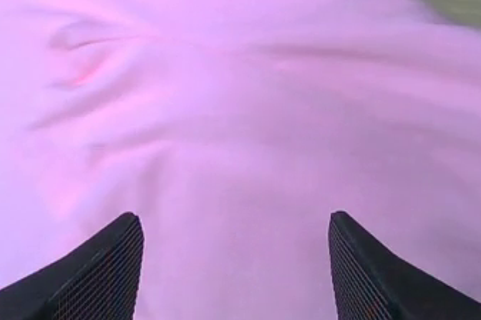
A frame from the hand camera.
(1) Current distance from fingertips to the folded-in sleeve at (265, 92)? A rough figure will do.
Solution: 0.10 m
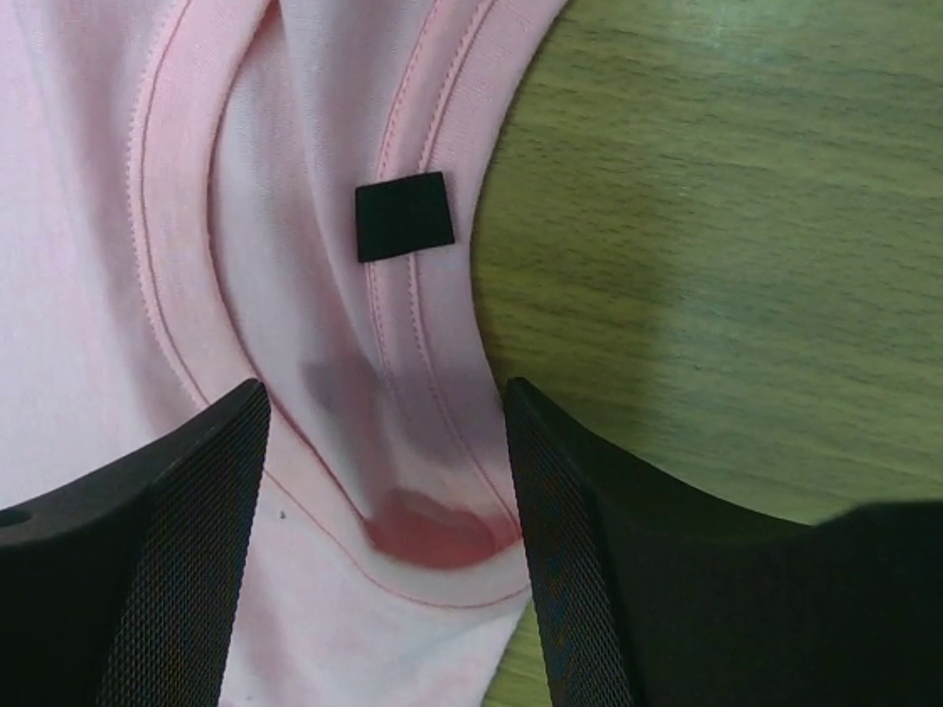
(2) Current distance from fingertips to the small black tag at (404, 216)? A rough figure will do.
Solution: 0.04 m
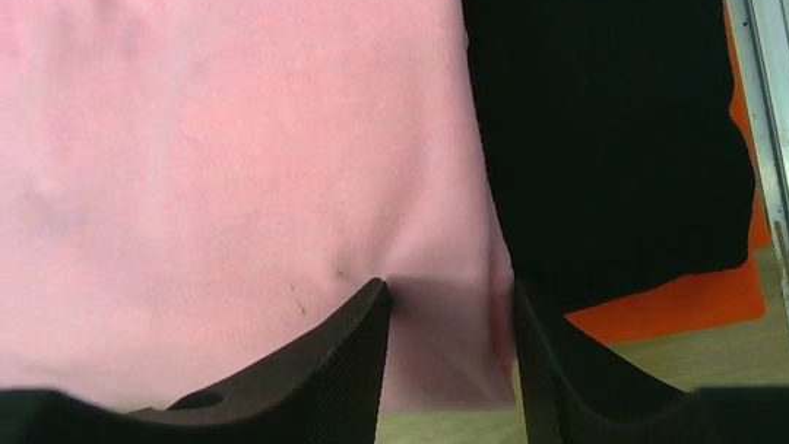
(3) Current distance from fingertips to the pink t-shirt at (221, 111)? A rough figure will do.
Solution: 0.08 m
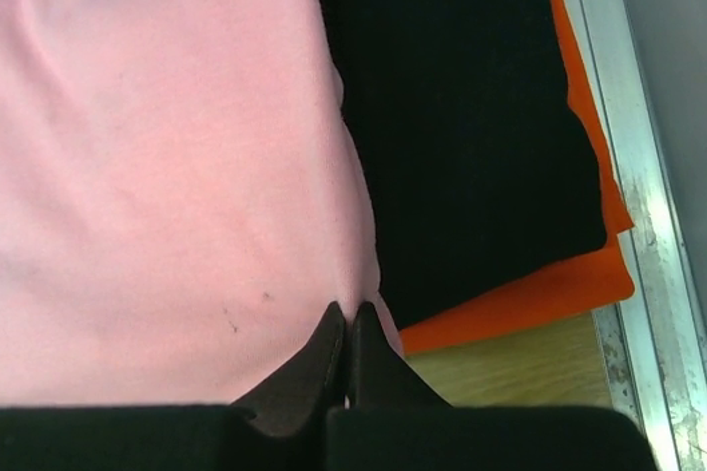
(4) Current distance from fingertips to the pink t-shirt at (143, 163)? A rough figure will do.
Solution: 0.11 m
